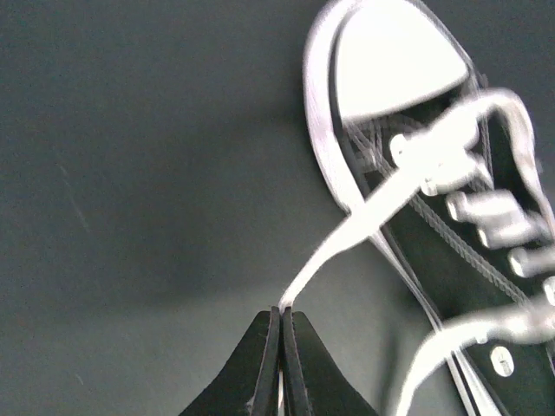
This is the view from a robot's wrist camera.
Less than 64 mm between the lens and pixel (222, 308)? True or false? false
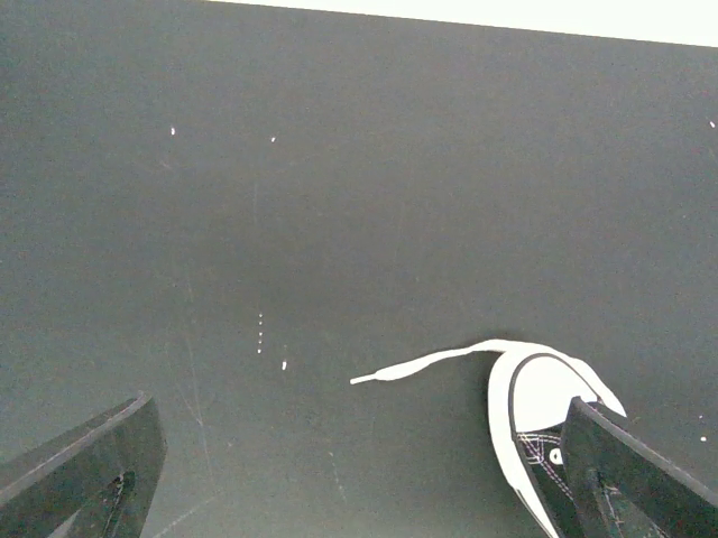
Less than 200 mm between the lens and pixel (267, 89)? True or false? false
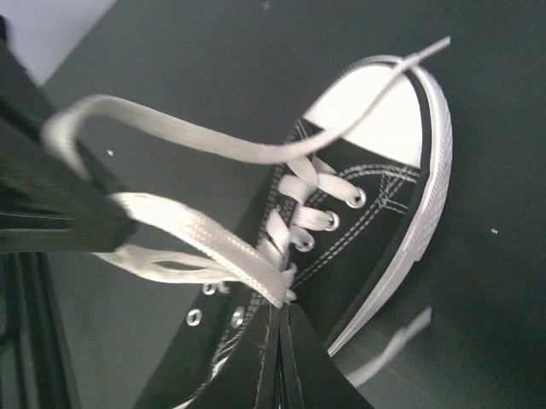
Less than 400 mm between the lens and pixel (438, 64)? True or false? true
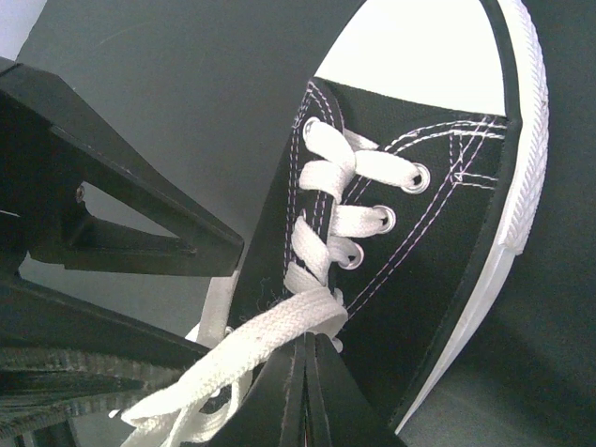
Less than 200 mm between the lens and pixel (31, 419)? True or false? true
